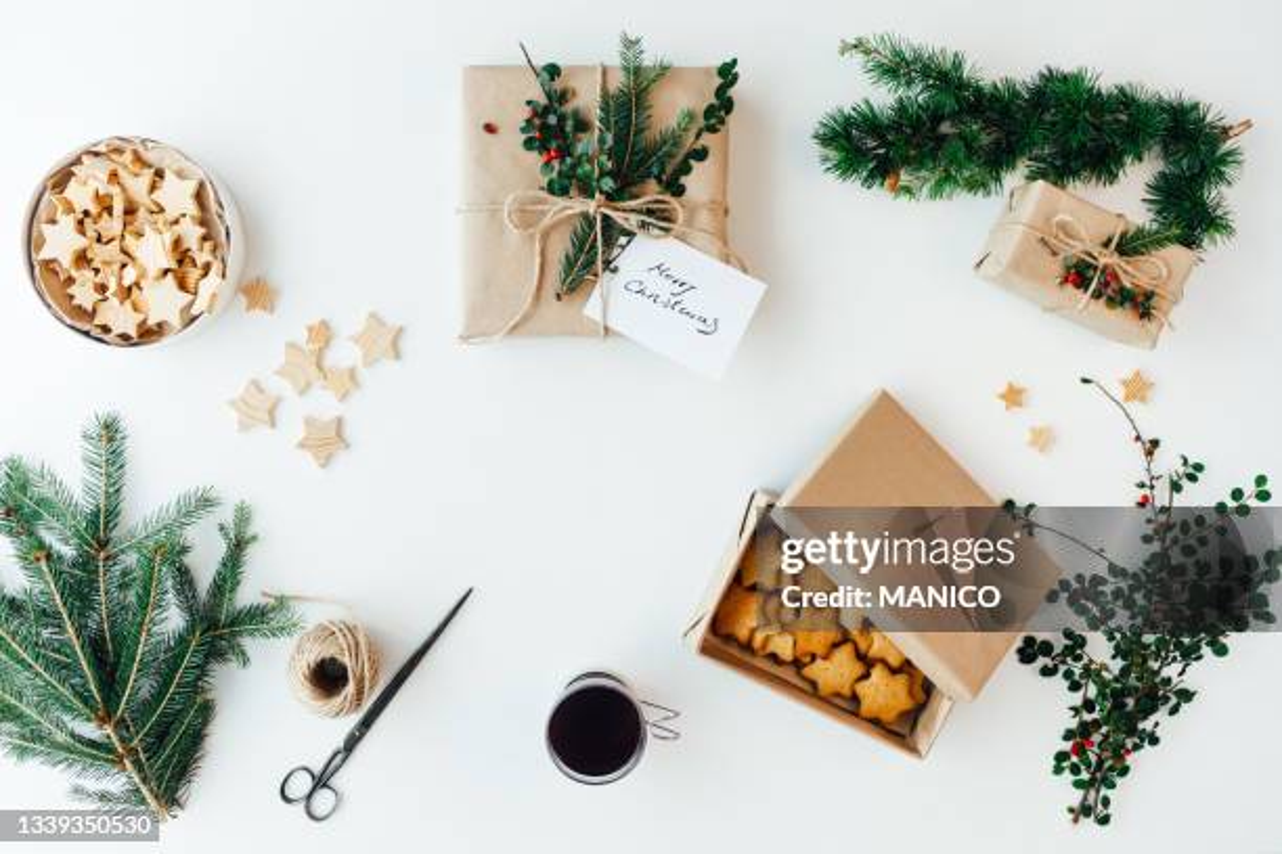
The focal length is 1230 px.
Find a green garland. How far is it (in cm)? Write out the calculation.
Location: (1033, 137)
Edge pixels: (832, 111), (1239, 170)
Apparent span = √((1239 − 832)² + (170 − 111)²) = 411 px
Physical span ≈ 29.8 cm
Depth = focal length × physical span ÷ apparent span = 1230 × 29.8 ÷ 411 = 89.2 cm
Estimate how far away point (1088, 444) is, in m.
0.948
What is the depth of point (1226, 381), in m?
0.951
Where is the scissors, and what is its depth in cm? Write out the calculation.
Location: (323, 777)
Edge pixels: (302, 804), (472, 589)
Apparent span = √((472 − 302)² + (804 − 589)²) = 274 px
Physical span ≈ 20.9 cm
Depth = focal length × physical span ÷ apparent span = 1230 × 20.9 ÷ 274 = 93.8 cm
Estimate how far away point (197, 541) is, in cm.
93.0
